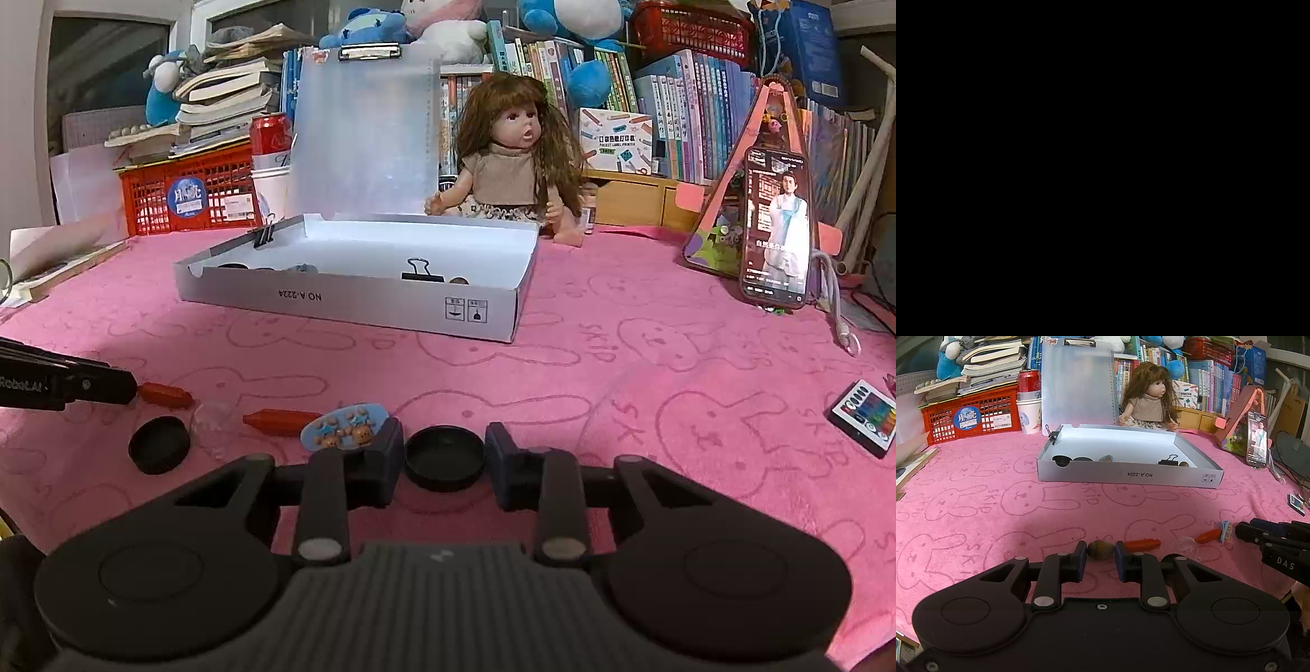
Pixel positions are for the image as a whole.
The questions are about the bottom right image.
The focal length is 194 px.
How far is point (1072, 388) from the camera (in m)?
0.49
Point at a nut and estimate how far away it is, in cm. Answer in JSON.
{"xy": [1099, 549], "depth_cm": 16.7}
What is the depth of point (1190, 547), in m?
0.19
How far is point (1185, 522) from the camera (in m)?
0.22
